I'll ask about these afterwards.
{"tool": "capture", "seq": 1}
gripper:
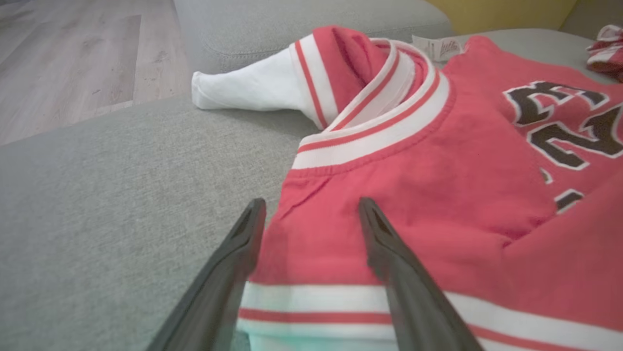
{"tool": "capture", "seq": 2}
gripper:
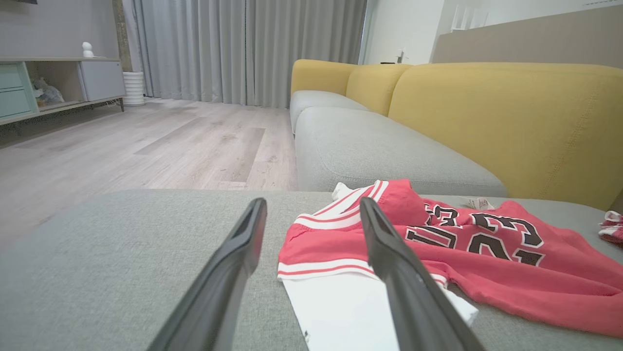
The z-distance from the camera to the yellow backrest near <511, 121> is 71.8 cm.
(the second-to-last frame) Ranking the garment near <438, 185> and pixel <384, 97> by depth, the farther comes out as pixel <384, 97>.
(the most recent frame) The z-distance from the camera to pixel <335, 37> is 314.4 cm.
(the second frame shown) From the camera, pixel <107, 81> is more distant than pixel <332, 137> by 118.8 cm.
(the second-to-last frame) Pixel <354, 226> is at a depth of 10.5 cm.
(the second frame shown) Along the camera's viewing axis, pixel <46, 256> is 22.7 cm out.
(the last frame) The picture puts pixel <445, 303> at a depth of 6.2 cm.
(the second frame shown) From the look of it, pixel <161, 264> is 23.0 cm from the camera.
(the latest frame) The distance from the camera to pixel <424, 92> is 119.6 cm.
